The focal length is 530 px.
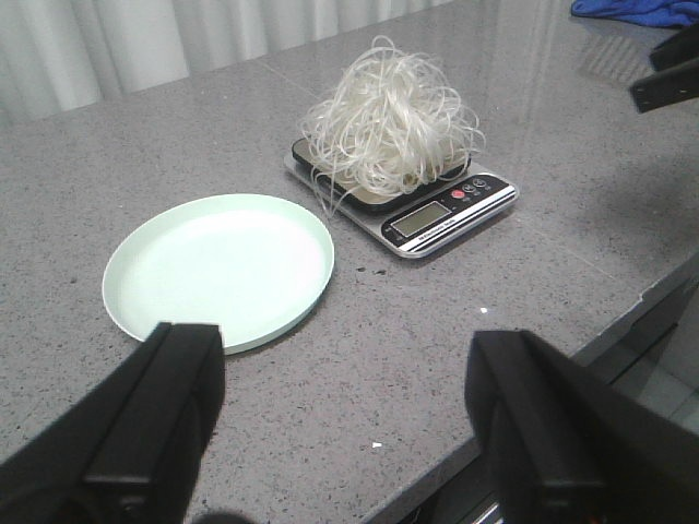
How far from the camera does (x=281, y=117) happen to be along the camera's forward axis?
26.46 inches

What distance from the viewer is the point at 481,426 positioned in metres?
0.10

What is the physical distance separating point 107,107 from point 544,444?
29.34 inches

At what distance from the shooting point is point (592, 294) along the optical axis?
0.42 meters

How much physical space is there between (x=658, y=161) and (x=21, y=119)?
30.02 inches

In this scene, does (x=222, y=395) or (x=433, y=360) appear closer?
(x=222, y=395)

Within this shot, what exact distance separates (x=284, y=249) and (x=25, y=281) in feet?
0.71

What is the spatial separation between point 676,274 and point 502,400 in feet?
1.42

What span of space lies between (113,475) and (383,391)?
302 millimetres

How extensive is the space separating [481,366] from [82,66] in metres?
0.74

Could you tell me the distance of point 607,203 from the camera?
20.10 inches

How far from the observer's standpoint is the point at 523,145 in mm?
599

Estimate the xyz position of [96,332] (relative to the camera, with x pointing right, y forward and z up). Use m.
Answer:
(-0.192, 0.408, -0.072)

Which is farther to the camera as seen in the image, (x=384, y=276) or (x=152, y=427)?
(x=384, y=276)

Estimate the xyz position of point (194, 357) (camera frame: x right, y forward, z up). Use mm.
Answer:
(-28, 97, -22)

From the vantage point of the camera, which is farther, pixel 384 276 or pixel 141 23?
pixel 141 23

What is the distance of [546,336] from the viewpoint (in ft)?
1.28

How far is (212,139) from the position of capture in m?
0.63

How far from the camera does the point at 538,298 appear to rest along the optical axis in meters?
0.42

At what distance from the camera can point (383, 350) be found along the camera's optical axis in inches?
15.14

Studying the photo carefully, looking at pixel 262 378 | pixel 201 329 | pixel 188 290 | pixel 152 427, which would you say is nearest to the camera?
pixel 152 427

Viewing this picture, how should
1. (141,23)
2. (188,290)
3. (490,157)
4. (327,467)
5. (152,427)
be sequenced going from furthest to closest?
(141,23)
(490,157)
(188,290)
(327,467)
(152,427)

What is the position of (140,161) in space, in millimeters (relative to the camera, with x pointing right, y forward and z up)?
(-234, 600, 86)
